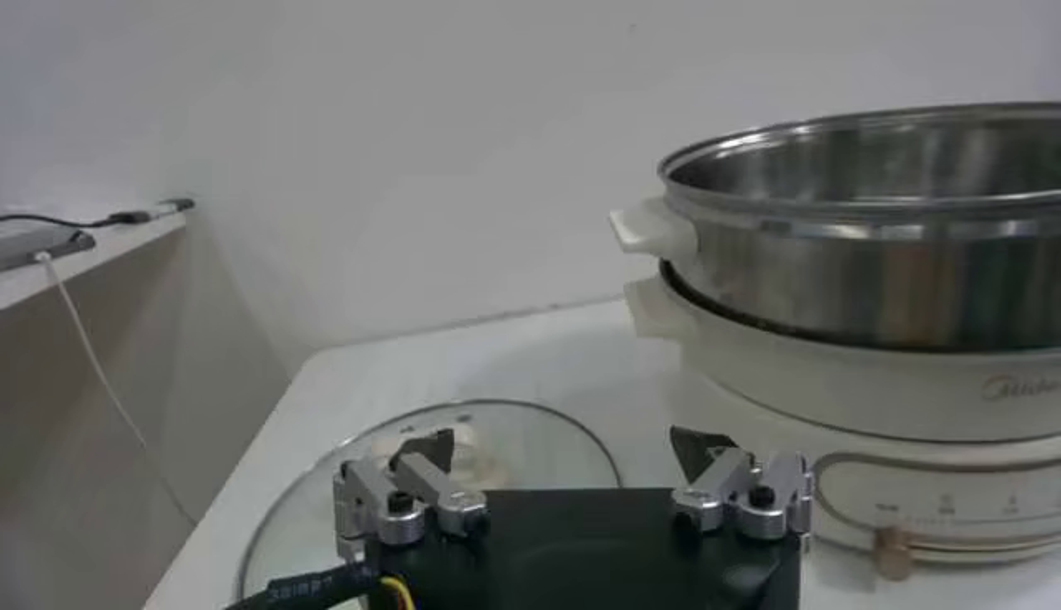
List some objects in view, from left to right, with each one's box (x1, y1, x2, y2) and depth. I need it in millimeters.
1. black cable: [0, 199, 194, 229], 589 mm
2. gray power strip: [0, 227, 96, 272], 478 mm
3. glass pot lid: [237, 399, 622, 597], 486 mm
4. stainless steel steamer pot: [612, 103, 1061, 351], 235 mm
5. white electric cooker: [625, 274, 1061, 564], 280 mm

